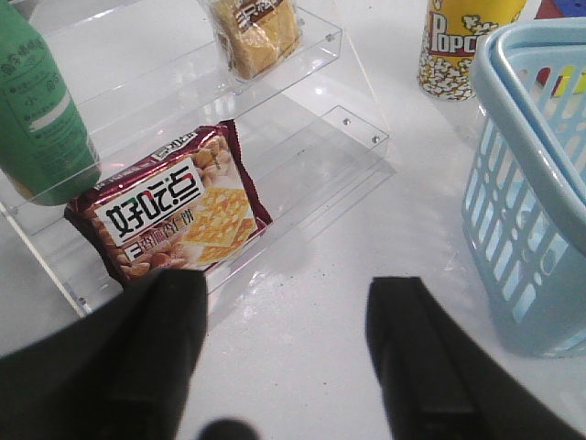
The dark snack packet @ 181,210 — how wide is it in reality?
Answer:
Around 13.5 cm across.
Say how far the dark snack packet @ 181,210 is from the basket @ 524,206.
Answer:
Around 25.6 cm.
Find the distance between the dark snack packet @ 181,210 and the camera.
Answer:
36.1 cm, roughly.
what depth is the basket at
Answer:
It's roughly 31.9 cm from the lens.
